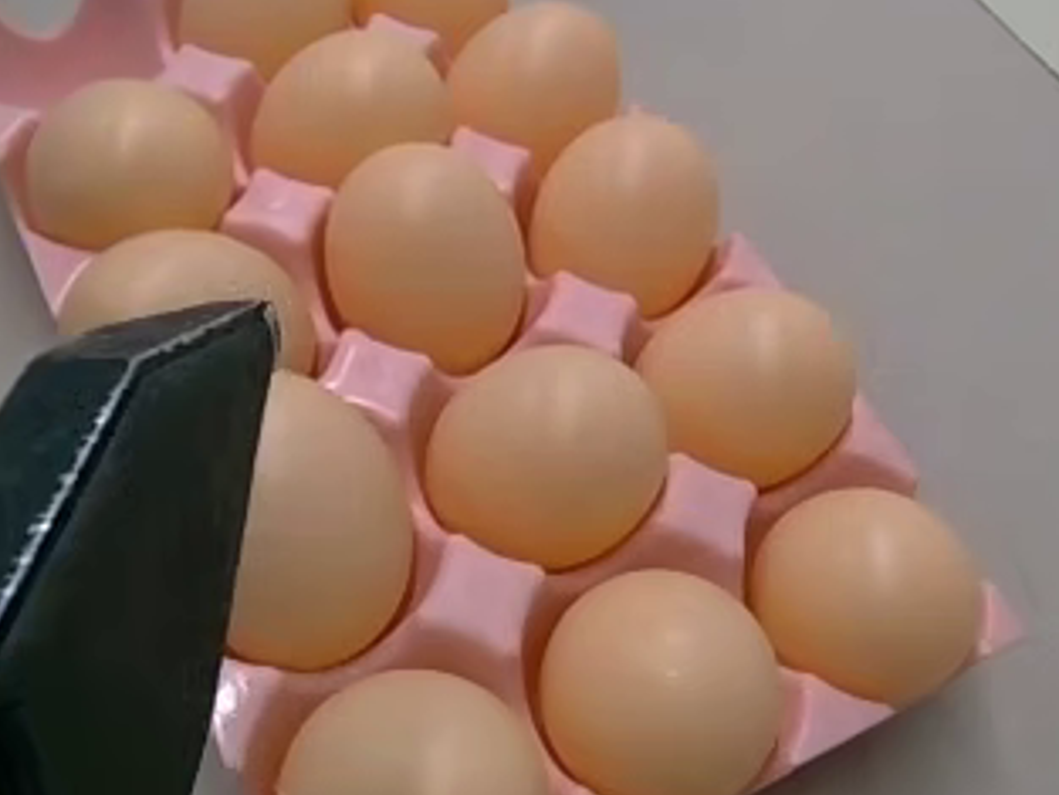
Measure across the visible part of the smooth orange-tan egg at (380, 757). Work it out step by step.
Real span ≈ 3.9 cm
Edges: (285, 757), (539, 757)
Apparent span = 539 − 285 = 254 px
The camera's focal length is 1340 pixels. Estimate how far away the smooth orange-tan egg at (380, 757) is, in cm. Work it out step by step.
Depth = focal length × real span / apparent span = 1340 × 3.9 / 254 = 20.6 cm
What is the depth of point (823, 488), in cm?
26.3
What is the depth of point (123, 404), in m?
0.072
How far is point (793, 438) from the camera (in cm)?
25.5
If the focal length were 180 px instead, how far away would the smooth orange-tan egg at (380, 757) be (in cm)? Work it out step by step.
Depth = focal length × real span / apparent span = 180 × 3.9 / 254 = 2.8 cm
